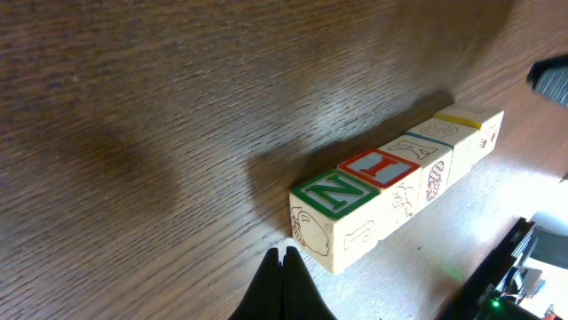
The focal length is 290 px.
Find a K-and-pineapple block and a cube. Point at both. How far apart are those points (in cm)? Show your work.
K-and-pineapple block: pixel (429, 154), depth ≈ 15.0 cm
Cube: pixel (440, 132), depth ≈ 16.8 cm
Difference in the image plane ≈ 2.1 cm
Depth difference = 16.8 − 15.0 = 1.8 cm
Total distance = √(difference in the image plane² + depth difference²) = √(2.1² + 1.8²) = 2.8 cm
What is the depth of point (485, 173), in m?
0.296
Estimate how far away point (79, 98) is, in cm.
7.4
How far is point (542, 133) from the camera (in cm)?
38.2
